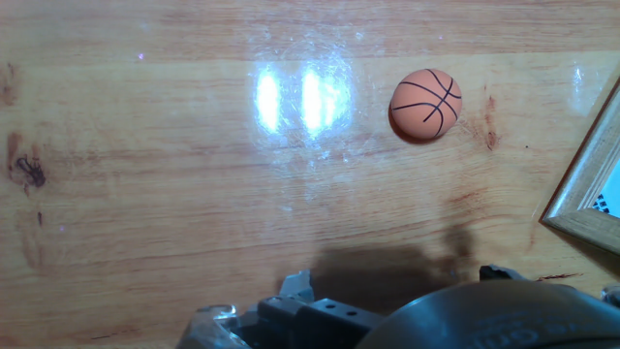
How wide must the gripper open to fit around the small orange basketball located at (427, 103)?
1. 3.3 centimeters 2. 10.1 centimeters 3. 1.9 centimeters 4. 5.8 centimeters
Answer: 4.
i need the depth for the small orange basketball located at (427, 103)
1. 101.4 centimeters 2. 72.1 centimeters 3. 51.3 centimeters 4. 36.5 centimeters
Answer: 4.
